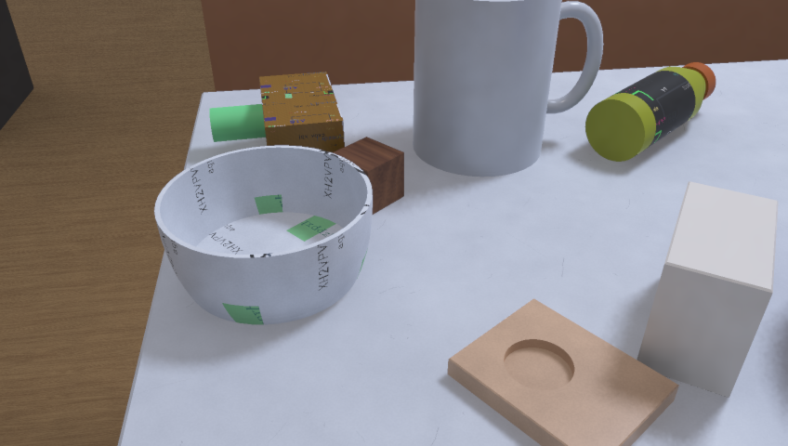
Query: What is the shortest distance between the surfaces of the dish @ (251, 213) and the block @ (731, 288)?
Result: 130mm
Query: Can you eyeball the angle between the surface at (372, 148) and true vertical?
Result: 90°
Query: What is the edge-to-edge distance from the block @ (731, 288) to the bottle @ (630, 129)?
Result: 114mm
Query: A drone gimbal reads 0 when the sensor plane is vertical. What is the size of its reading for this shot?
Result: 34°
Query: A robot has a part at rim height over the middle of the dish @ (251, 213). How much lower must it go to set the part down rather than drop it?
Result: 39mm
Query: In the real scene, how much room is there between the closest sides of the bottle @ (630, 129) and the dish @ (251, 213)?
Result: 183mm
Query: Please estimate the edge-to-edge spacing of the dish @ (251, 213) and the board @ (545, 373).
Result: 65mm
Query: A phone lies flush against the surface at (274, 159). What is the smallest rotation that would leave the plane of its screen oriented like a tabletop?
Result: 89°
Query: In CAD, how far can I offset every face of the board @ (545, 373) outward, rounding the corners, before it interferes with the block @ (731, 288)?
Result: 4mm
